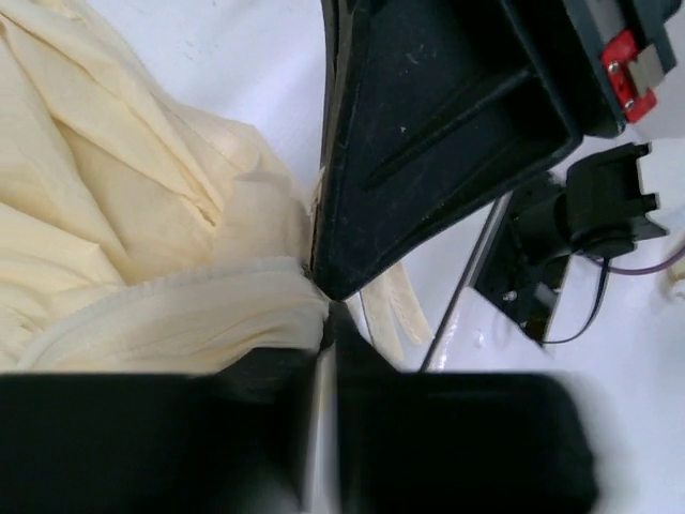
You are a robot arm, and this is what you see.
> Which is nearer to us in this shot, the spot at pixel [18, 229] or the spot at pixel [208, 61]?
The spot at pixel [18, 229].
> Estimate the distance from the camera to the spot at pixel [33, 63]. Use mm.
About 253 mm.
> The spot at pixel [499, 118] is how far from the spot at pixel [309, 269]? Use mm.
About 70 mm.
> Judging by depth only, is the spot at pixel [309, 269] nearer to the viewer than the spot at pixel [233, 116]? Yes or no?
Yes.
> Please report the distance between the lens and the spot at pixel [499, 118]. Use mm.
About 115 mm.
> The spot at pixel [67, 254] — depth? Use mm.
About 242 mm.
